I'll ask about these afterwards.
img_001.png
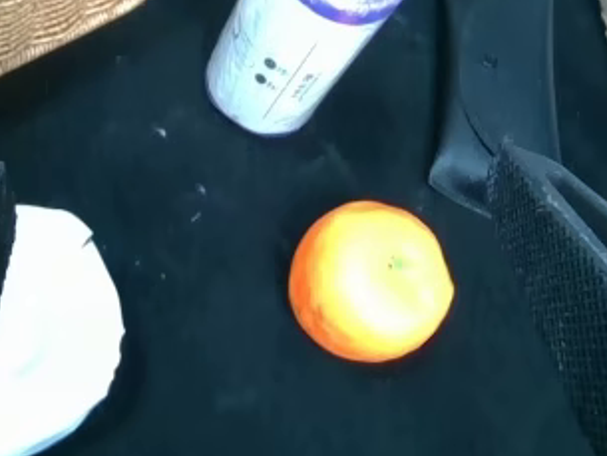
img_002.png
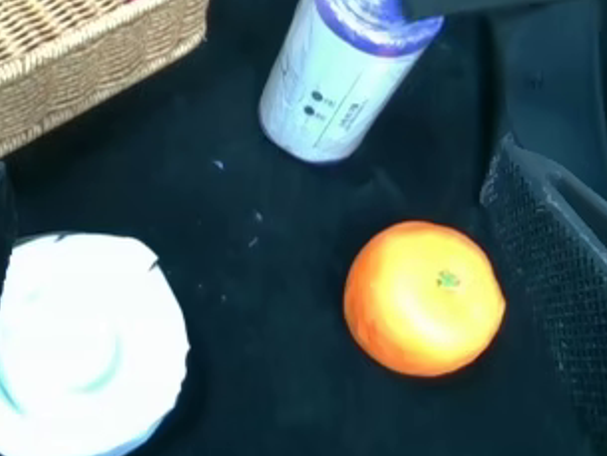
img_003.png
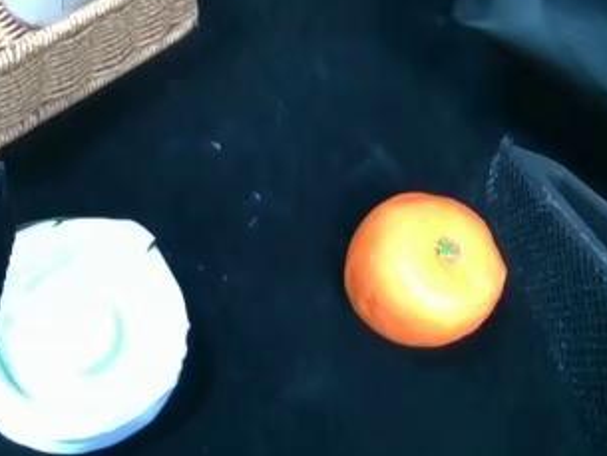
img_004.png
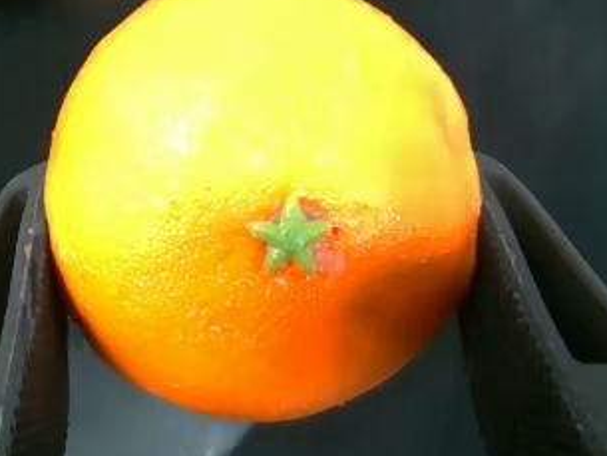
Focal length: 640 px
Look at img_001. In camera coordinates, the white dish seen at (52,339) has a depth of 24 cm.
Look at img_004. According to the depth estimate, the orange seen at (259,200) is 8 cm from the camera.
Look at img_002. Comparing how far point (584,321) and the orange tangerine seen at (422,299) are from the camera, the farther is the orange tangerine seen at (422,299).
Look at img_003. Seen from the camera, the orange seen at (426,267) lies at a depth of 31 cm.
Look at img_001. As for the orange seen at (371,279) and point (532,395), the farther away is point (532,395).
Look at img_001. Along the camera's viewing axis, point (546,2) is 44 cm out.
